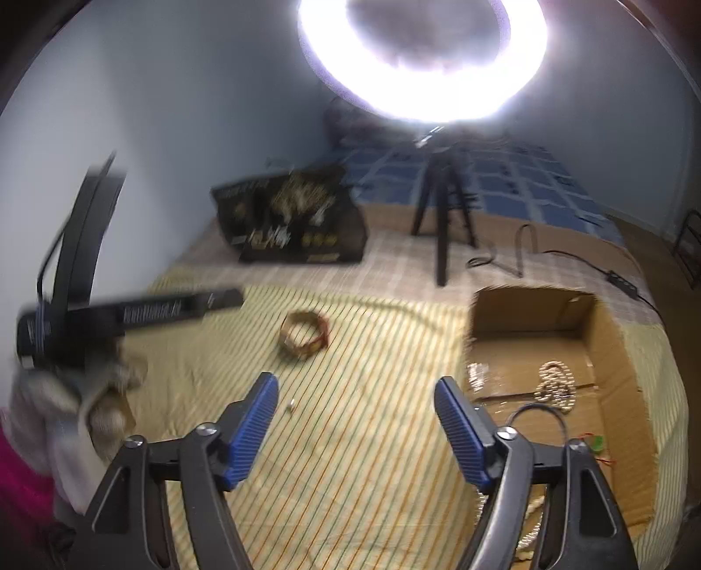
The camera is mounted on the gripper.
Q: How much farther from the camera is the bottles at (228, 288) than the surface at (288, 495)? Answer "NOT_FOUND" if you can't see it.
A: NOT_FOUND
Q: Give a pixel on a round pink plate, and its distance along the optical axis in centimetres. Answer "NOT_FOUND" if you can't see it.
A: NOT_FOUND
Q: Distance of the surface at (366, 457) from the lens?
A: 20.8 cm.
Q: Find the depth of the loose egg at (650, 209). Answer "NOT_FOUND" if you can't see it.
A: NOT_FOUND
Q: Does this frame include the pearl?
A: Yep.
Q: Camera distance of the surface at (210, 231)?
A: 57.2 cm.
